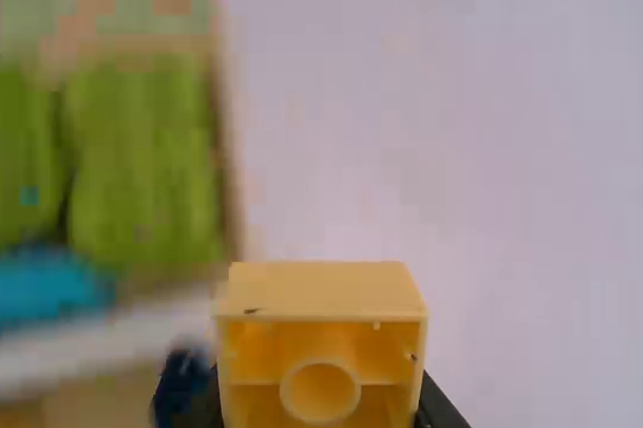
The yellow block located at <320, 295> — how much sideways and how much up or down to line up?
Options: 0 millimetres right, 30 millimetres up | 0 millimetres right, 30 millimetres down
0 millimetres right, 30 millimetres up
